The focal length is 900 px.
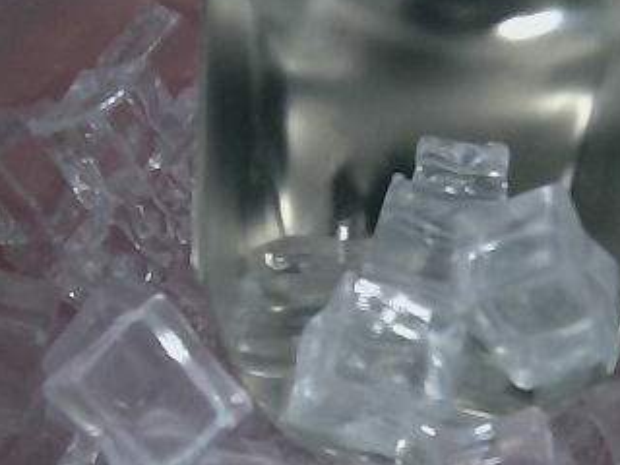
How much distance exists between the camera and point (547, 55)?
210 mm

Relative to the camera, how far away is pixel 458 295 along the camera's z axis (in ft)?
0.57

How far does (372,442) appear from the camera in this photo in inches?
6.48

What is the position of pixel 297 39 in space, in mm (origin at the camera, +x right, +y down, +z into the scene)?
(-3, -42, 201)

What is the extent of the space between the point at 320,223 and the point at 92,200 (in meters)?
0.05

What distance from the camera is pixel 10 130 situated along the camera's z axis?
0.20 m

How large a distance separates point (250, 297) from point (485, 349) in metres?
0.05

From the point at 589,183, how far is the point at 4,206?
0.13m

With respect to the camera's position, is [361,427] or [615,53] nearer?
[361,427]

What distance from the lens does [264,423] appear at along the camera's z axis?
6.59 inches

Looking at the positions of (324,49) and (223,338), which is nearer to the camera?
(223,338)

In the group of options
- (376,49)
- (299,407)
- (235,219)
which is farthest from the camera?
(376,49)

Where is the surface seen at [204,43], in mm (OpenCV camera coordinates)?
(-21, -38, 188)

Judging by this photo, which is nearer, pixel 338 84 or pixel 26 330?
pixel 26 330

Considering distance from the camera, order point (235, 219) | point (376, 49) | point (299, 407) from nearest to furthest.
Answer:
point (299, 407), point (235, 219), point (376, 49)

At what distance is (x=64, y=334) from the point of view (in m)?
0.18

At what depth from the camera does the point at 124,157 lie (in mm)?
206

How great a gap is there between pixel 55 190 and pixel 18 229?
0.038 feet

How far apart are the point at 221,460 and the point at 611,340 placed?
7.9 cm

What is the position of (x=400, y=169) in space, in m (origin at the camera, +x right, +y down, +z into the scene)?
(0.020, -0.014, 0.202)

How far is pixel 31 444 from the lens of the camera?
0.17 meters

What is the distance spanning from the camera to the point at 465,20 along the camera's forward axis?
0.21m

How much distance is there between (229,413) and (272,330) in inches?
0.75
